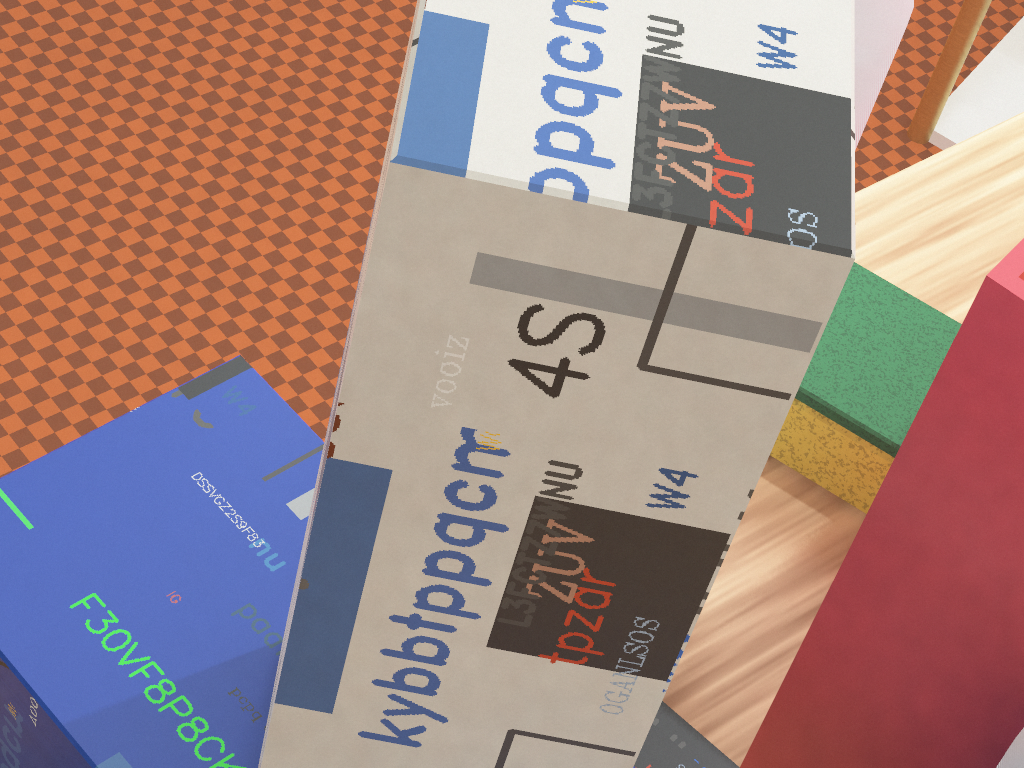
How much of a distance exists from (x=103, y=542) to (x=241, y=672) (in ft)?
0.15

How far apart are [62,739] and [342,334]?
1.28 meters

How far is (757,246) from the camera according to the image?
32.5 centimetres

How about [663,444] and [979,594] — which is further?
[979,594]

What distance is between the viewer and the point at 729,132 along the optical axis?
33.6cm

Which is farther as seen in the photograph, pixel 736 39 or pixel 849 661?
pixel 849 661

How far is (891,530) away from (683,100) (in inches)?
11.04

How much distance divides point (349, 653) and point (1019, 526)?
0.728ft

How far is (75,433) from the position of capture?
5.485ft

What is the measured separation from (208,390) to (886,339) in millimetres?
288

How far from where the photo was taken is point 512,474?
36.7 centimetres

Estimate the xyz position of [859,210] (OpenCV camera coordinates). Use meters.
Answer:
(0.128, -0.064, 0.870)

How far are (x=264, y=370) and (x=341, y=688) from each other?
1339mm

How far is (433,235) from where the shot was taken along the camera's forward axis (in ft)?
1.08

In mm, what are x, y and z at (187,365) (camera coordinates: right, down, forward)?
(-238, -14, 1732)

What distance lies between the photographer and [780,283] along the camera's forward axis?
0.33 metres

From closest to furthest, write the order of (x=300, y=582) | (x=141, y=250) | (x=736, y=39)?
(x=736, y=39) < (x=300, y=582) < (x=141, y=250)

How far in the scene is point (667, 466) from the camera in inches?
14.24

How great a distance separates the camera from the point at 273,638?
0.52 meters

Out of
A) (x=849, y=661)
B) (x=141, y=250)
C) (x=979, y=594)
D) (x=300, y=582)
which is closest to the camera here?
(x=300, y=582)

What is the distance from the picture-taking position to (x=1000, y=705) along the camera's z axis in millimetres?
607

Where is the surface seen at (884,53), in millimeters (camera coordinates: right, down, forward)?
(88, -79, 561)

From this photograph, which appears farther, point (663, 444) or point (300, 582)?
point (300, 582)
